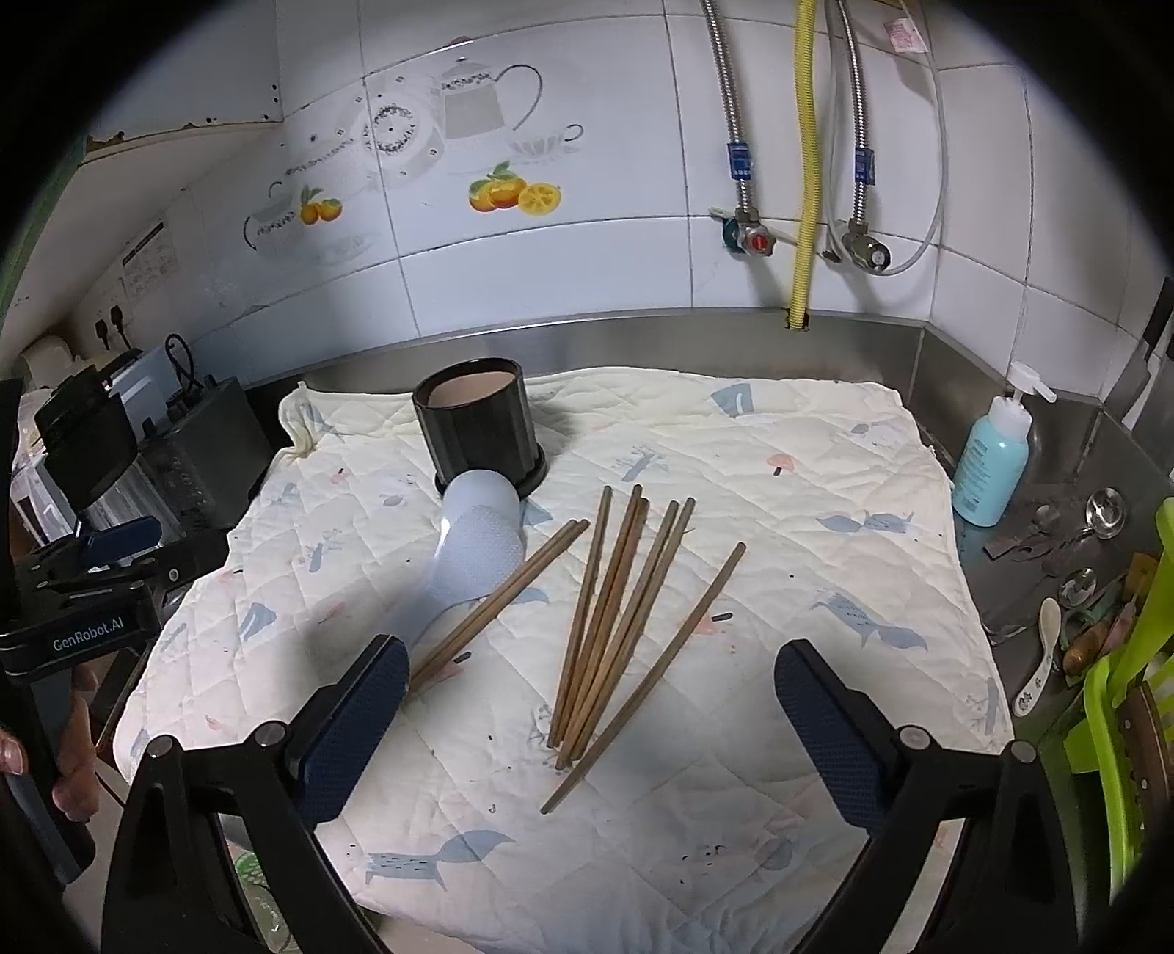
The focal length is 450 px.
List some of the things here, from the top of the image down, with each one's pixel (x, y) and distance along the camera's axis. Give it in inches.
1. black cup: [473, 414], 13.9 in
2. wooden chopstick: [488, 610], 12.5 in
3. wooden chopstick: [596, 635], 11.5 in
4. wooden chopstick: [629, 636], 11.3 in
5. wooden chopstick: [560, 709], 9.9 in
6. wooden chopstick: [577, 734], 9.3 in
7. white quilted mat: [707, 825], 7.4 in

